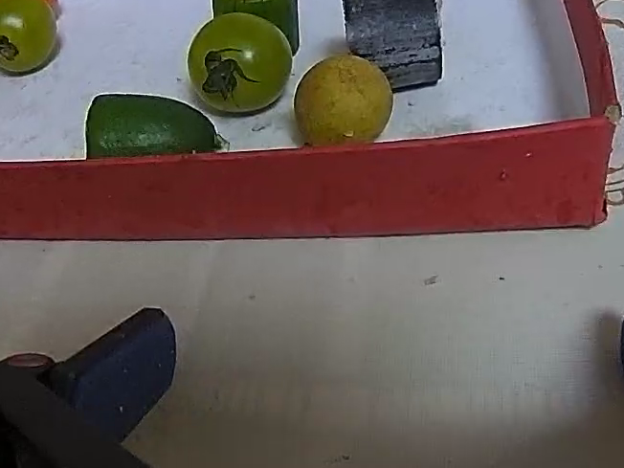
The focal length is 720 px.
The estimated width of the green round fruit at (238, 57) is 3 cm.
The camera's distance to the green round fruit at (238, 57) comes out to 22 cm.
